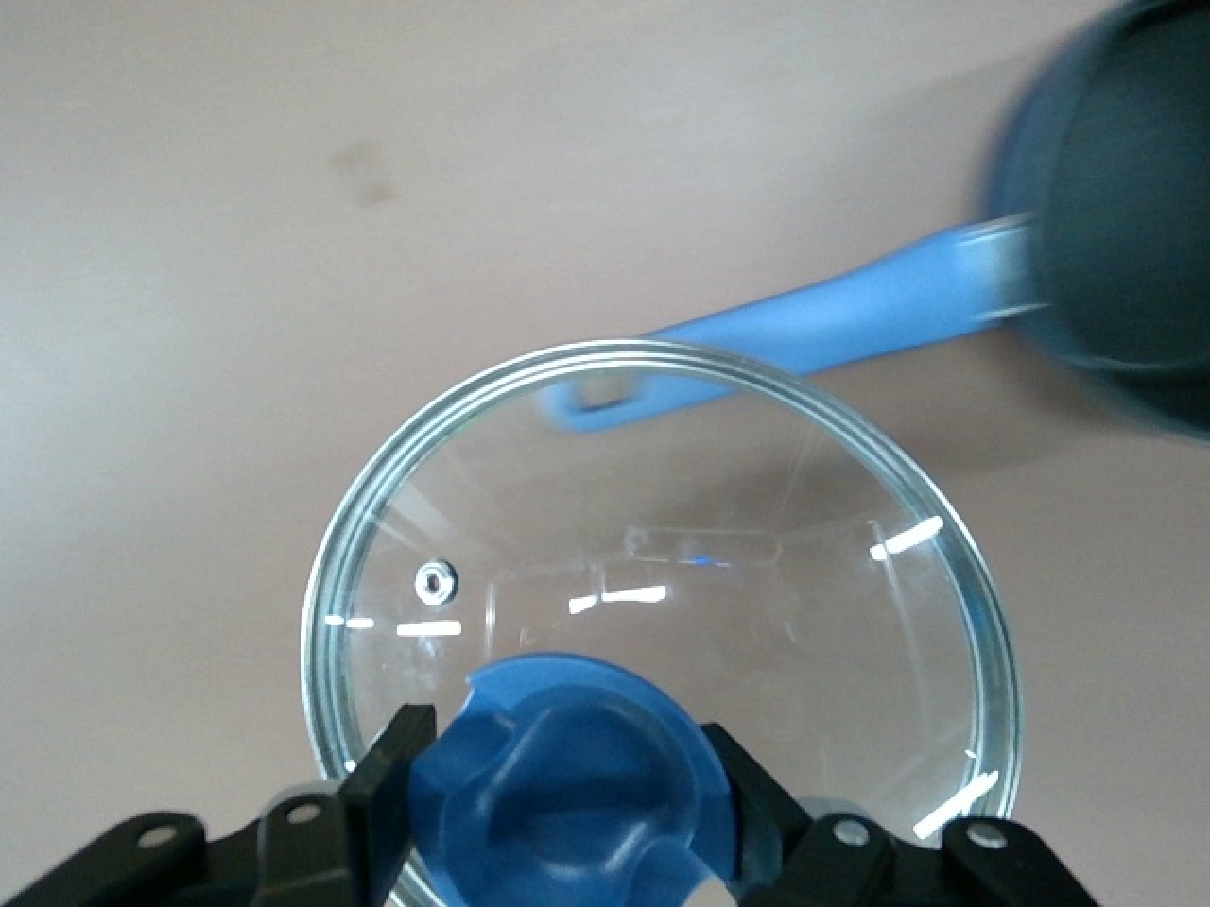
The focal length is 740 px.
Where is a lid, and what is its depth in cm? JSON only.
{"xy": [745, 548], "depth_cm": 36.0}
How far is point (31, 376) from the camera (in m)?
0.433
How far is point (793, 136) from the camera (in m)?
0.322
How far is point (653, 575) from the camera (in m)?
0.366
